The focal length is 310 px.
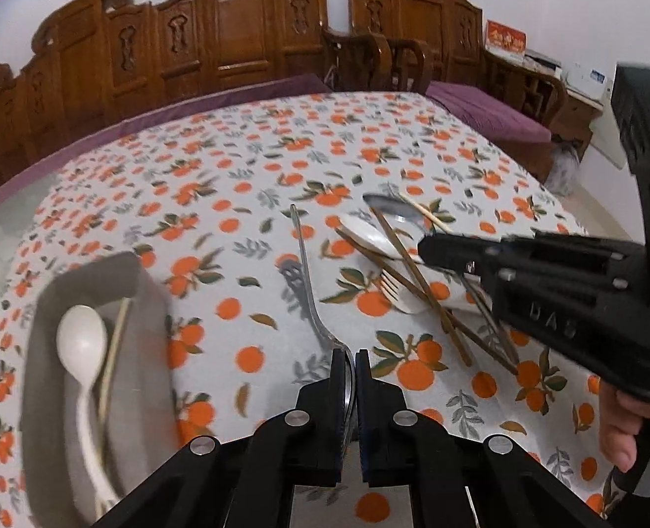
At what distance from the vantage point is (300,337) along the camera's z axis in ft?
0.721

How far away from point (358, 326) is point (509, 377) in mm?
128

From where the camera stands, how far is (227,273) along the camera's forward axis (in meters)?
0.261

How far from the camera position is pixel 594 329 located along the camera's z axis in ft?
0.208

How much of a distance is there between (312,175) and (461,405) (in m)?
0.299

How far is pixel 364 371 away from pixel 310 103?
1.896 ft

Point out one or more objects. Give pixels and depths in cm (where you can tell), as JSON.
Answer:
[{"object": "grey tray", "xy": [148, 288], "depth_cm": 20.1}, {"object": "fork", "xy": [391, 288], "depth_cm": 25.0}, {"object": "steel utensil", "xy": [309, 283], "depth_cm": 25.3}, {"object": "white plastic spoon", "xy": [81, 337]}, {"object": "pale chopstick", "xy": [109, 363], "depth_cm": 19.2}]

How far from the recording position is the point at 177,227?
0.999ft

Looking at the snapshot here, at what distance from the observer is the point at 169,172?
1.263ft

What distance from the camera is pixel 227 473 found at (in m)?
0.065

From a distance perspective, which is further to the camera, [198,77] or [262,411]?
[198,77]

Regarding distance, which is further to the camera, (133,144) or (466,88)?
(466,88)

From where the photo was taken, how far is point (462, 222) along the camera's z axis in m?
0.311

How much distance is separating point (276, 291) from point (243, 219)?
0.102 meters

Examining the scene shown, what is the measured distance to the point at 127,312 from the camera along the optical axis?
22.6 cm

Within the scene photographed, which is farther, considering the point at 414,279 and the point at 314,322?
the point at 414,279

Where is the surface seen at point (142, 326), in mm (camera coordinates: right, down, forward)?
(-120, 39, 171)

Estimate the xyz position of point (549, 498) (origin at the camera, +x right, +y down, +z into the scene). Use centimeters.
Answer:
(4.9, 5.2, 3.8)
